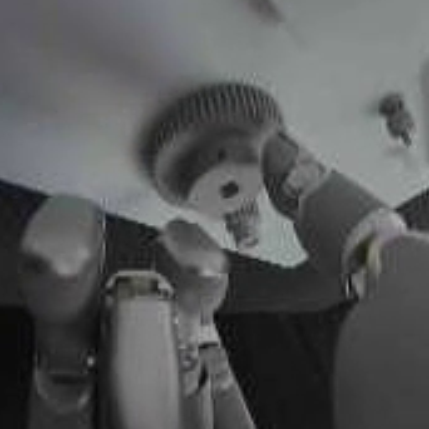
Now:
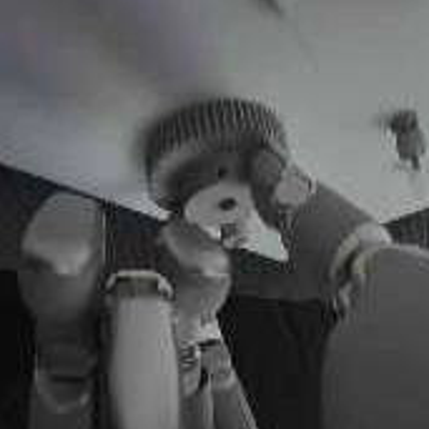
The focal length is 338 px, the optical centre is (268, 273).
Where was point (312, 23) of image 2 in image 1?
[303, 20]
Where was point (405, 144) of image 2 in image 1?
[395, 125]
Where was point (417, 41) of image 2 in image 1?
[393, 26]
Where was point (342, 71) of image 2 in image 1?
[331, 64]
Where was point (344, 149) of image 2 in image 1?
[340, 140]
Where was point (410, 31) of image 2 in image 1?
[386, 18]
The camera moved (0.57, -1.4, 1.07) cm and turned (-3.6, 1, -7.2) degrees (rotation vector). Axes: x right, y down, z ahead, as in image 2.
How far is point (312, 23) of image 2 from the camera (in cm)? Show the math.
Match in image 1: (303, 20)
Lens distortion: too large to triangulate
Depth by eye ≈ 7.4 cm
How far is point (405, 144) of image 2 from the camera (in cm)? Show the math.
Match in image 1: (395, 125)
Lens distortion: too large to triangulate
Depth by eye ≈ 14.0 cm
